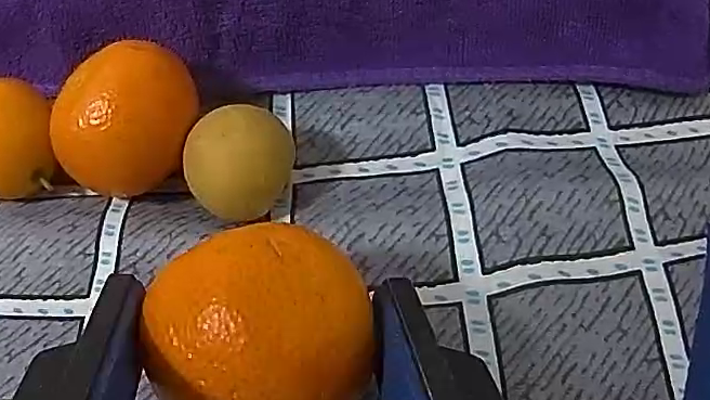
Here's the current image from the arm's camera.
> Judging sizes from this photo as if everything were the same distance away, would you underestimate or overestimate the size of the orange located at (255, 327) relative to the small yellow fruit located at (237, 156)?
Overestimate.
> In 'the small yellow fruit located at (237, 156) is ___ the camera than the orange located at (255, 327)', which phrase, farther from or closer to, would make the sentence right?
Farther from.
